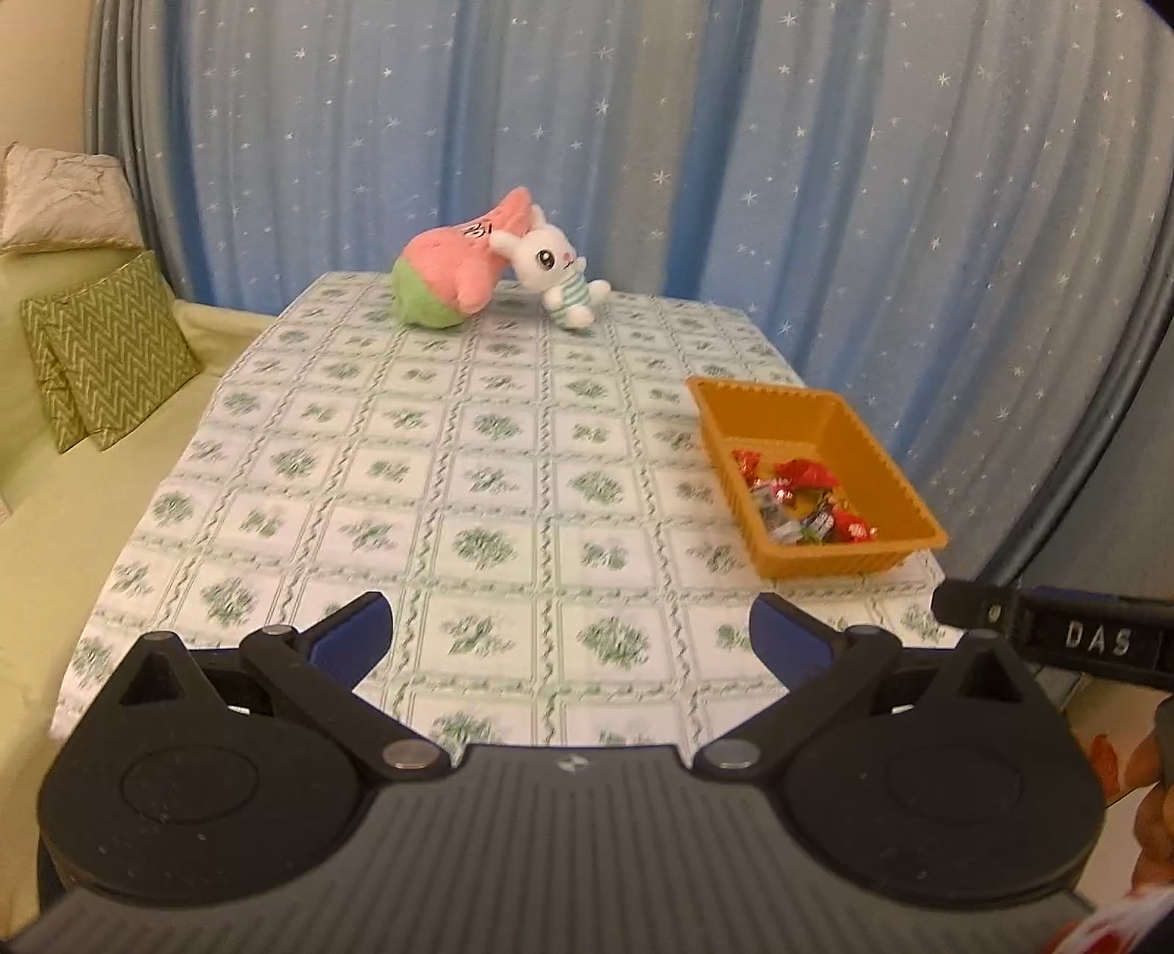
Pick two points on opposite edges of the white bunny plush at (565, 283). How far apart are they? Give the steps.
Actual size ~ 15.4 cm
Endpoints: (522, 236), (595, 316)
Size in the image = sqrt((595 - 522)**2 + (316 - 236)**2) = 108 px
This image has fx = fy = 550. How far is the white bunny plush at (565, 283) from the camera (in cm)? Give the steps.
Depth = focal length * actual size / size in the image = 550 * 15.4 / 108 = 78.4 cm
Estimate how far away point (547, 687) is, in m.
0.35
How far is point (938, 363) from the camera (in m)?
0.96
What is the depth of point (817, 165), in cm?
83.4
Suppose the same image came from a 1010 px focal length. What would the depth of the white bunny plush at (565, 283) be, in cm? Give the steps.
Depth = focal length * actual size / size in the image = 1010 * 15.4 / 108 = 144.0 cm
